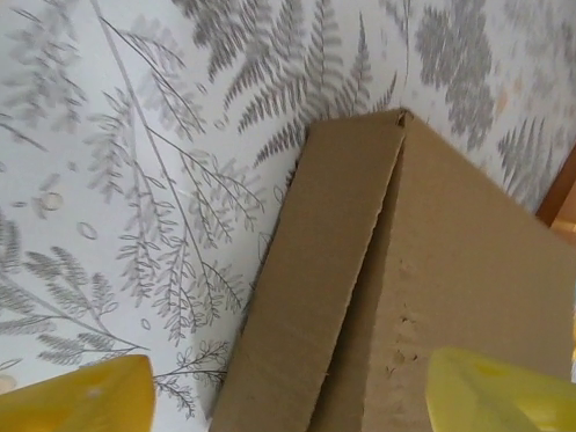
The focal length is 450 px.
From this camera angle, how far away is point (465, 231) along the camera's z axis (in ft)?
0.726

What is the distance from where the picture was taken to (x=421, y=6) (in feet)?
0.871

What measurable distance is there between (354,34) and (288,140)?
2.75 inches

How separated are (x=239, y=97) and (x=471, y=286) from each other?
5.73 inches

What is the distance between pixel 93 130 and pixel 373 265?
11.6 centimetres

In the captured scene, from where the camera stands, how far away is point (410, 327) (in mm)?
188

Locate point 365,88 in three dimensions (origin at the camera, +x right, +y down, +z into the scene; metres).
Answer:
(0.042, -0.070, 0.246)

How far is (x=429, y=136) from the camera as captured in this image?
0.650 feet

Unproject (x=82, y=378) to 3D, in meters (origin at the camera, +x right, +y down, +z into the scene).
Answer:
(-0.037, 0.029, 0.081)

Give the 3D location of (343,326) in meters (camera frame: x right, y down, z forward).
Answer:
(0.022, 0.043, 0.177)

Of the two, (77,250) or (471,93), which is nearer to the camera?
(77,250)

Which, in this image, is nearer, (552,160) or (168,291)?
(168,291)

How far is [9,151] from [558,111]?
0.454m

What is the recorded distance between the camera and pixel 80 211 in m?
0.161

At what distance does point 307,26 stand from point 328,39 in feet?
0.050

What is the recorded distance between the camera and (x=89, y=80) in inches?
6.08

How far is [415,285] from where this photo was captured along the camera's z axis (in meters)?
0.191

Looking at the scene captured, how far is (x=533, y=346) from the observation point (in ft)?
0.948

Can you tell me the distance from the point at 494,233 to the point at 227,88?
161mm

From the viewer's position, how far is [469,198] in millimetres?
225

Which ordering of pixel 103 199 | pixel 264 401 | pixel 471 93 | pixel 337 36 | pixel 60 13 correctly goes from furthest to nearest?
pixel 471 93, pixel 337 36, pixel 264 401, pixel 103 199, pixel 60 13

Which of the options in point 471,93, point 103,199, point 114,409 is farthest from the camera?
point 471,93

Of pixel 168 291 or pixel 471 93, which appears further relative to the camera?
pixel 471 93
